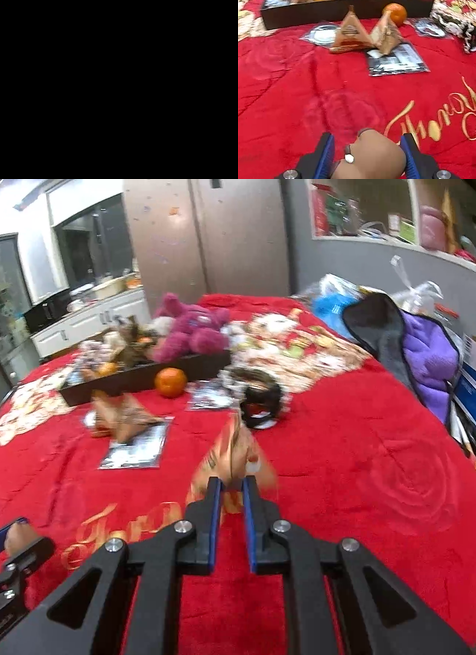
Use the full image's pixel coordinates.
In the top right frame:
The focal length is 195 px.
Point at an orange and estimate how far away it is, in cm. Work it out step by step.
Position in the image: (396, 14)
Edges: (387, 4), (405, 20)
Size in pixels = sqrt((405 - 387)^2 + (20 - 4)^2) = 24 px
Physical size: about 3.8 cm
Distance = focal length * physical size / size in pixels = 195 * 3.8 / 24 = 30.9 cm
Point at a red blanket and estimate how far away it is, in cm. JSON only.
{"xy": [243, 107], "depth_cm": 17.8}
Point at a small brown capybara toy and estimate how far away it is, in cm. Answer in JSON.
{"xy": [370, 168], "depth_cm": 8.7}
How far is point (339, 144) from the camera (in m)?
0.160
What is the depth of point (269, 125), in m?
0.167
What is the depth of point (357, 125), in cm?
17.5
